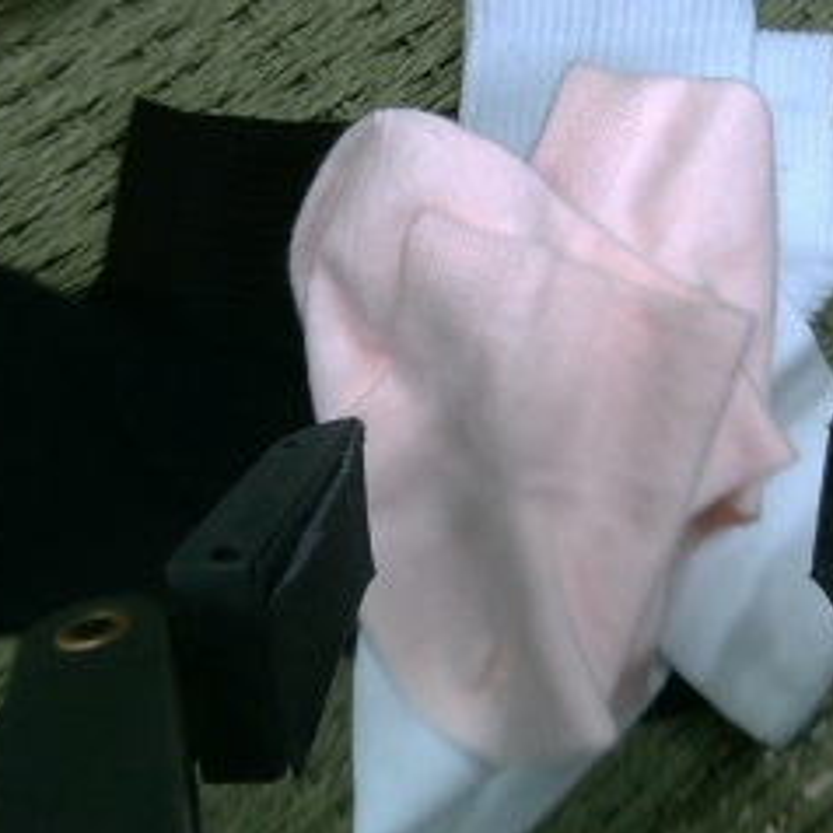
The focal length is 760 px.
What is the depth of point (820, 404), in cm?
18.9
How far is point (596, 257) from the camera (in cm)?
13.1
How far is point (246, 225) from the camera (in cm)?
17.1
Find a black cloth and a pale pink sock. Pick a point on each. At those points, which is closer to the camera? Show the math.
Black cloth: at (22, 428), depth: about 15.6 cm
Pale pink sock: at (533, 365), depth: about 12.6 cm
Comparison: 12.6 < 15.6
Closer: pale pink sock
